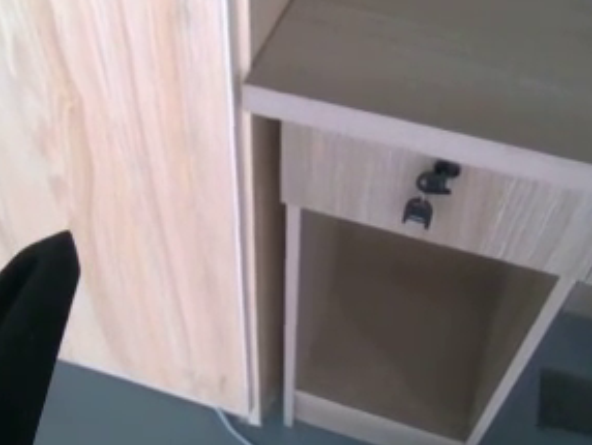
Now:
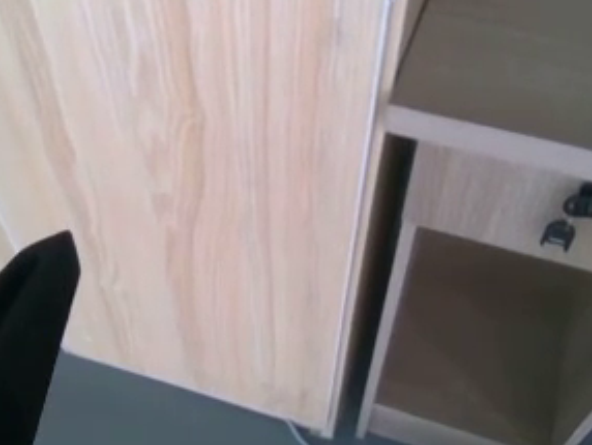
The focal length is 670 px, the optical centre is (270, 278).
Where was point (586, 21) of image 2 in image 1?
[454, 5]
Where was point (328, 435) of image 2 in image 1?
[255, 422]
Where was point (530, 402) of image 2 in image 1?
[451, 389]
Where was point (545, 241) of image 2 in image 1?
[407, 218]
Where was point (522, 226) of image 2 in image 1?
[388, 205]
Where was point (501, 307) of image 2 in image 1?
[429, 296]
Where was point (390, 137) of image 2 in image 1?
[256, 118]
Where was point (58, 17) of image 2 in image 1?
out of view
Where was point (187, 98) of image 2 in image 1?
[62, 80]
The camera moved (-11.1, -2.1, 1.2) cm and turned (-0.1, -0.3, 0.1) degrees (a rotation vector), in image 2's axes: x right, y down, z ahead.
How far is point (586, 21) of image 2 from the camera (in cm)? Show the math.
In image 1: (454, 5)
Lens distortion: small
With the camera's turn undone = (454, 5) rotated by (0.1, 0.3, -0.1) degrees = (457, 3)
Shift in x = 457 − 586 = -129 px
Pixels from centre = 457 − 270 = 187 px
Depth = (focal length × move right − pixels from centre × move ahead) / shift = (670 × (-11.1) − 187 × 1.2) / (-129) = (-7437 − 224.4) / (-129) = -7661.4 / (-129) = 59.4 cm
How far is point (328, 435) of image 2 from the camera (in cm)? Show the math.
In image 1: (255, 422)
Lens distortion: small
With the camera's turn undone = (255, 422) rotated by (0.1, 0.3, -0.1) degrees = (259, 421)
Shift in x = 259 − 328 = -69 px
Pixels from centre = 259 − 270 = -11 px
Depth = (focal length × move right − pixels from centre × move ahead) / shift = (670 × (-11.1) − (-11) × 1.2) / (-69) = (-7437 − (-13.2)) / (-69) = -7423.8 / (-69) = 107.6 cm
